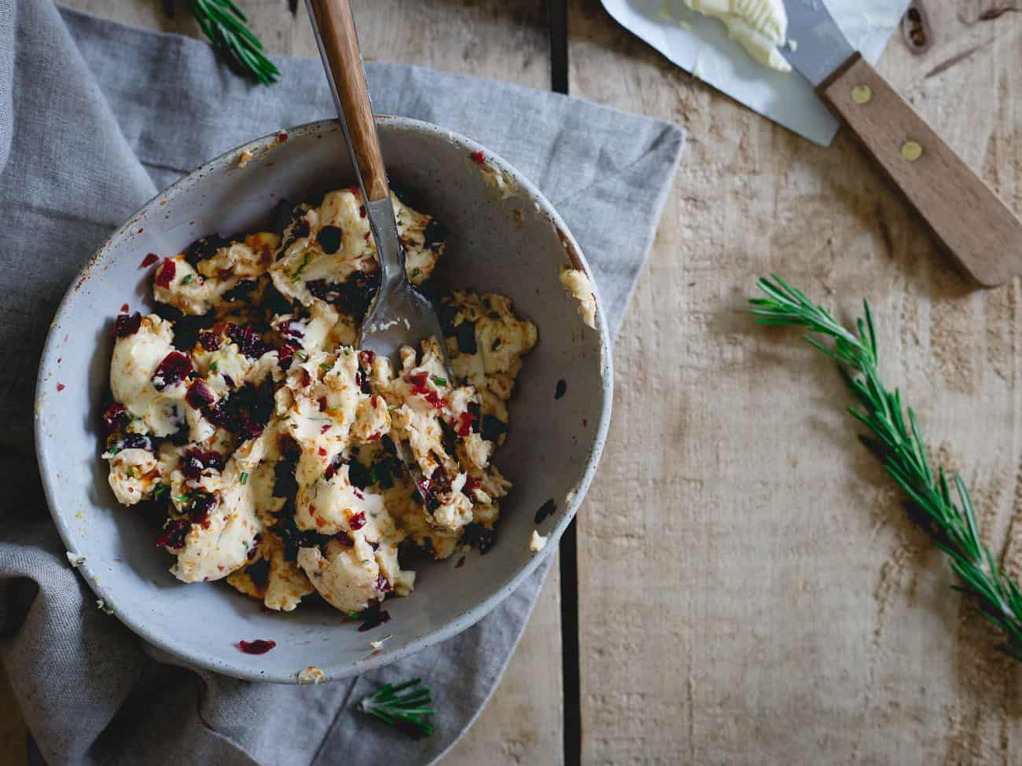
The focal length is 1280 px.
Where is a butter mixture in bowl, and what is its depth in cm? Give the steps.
Position in the image: (309, 412)
Edges: (112, 370), (496, 449)
Span in the image = √((496 - 112)² + (449 - 370)²) = 392 px
Real span ≈ 12.9 cm
Depth = focal length · real span / span in the image = 1280 · 12.9 / 392 = 42.1 cm
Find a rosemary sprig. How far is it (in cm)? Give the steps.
Position in the image: (402, 707)
Edges: (362, 700), (433, 713)
Span in the image = √((433 - 362)² + (713 - 700)²) = 72 px
Real span ≈ 2.7 cm
Depth = focal length · real span / span in the image = 1280 · 2.7 / 72 = 48.0 cm
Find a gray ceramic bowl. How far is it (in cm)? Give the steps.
Position in the image: (473, 256)
Edges: (81, 567), (567, 236)
Span in the image = √((567 - 81)² + (567 - 236)²) = 588 px
Real span ≈ 19.2 cm
Depth = focal length · real span / span in the image = 1280 · 19.2 / 588 = 41.8 cm
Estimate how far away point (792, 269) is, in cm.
49.1
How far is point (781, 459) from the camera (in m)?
0.488
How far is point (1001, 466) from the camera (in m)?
0.492
